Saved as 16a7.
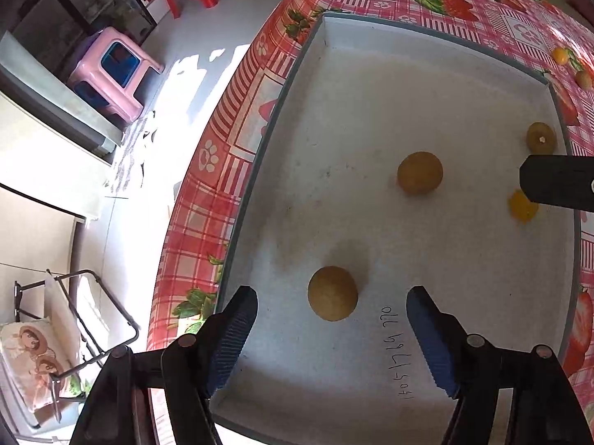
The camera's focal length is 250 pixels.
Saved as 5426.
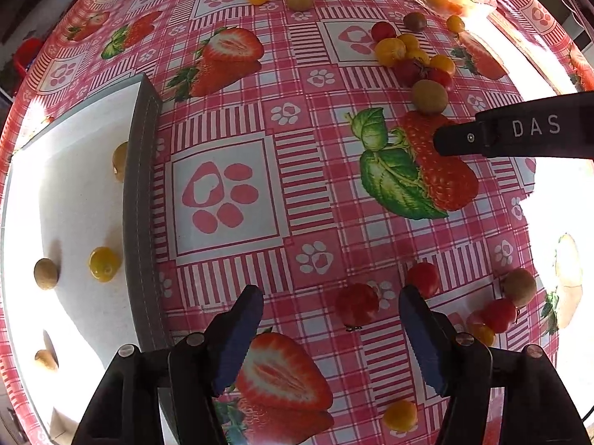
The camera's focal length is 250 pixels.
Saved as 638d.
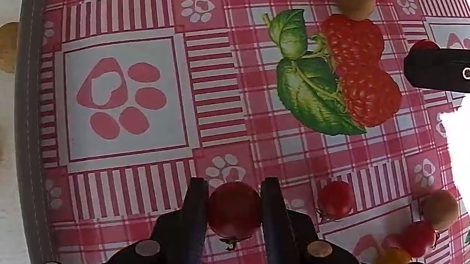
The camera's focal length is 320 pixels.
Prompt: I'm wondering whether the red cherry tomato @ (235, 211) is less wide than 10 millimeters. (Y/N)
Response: N

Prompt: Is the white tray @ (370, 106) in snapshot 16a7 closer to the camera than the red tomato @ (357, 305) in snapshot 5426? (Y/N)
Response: N

